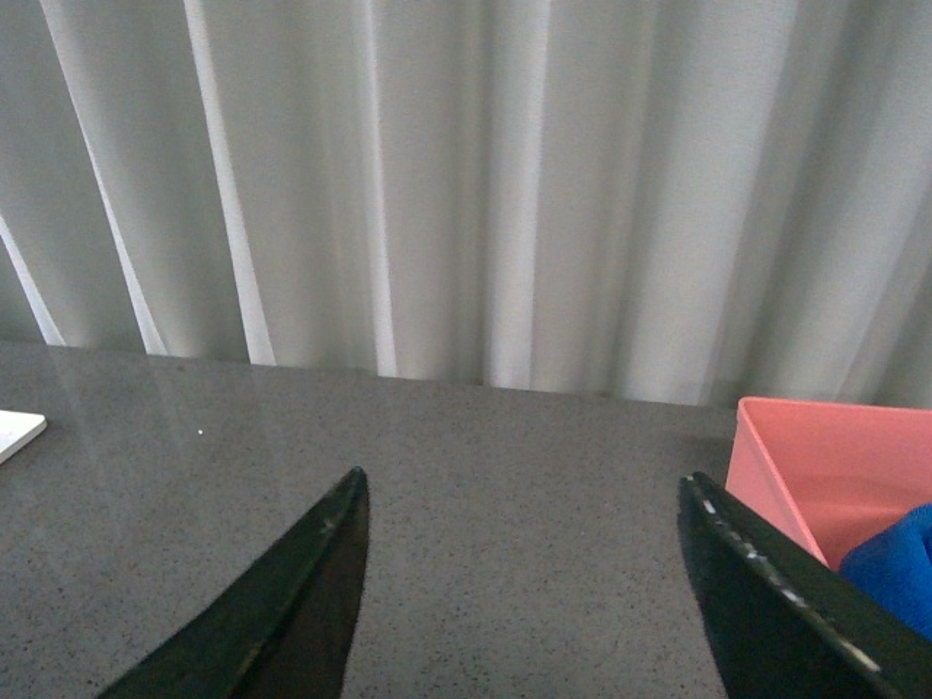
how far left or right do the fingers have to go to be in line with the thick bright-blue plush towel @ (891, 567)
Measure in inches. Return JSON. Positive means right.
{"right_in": 10.2}
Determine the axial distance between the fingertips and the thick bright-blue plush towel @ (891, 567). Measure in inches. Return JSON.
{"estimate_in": 6.7}
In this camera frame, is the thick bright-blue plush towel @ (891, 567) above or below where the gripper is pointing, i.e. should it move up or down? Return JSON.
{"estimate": "down"}
